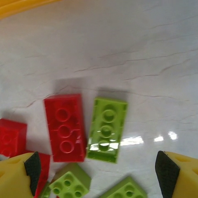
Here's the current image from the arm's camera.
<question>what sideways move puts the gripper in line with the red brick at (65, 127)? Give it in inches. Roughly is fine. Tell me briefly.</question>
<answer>Just about 1 inch left.</answer>
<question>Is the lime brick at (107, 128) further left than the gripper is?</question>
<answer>no</answer>
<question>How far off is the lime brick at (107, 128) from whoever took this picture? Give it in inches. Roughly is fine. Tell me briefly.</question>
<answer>6 inches.</answer>
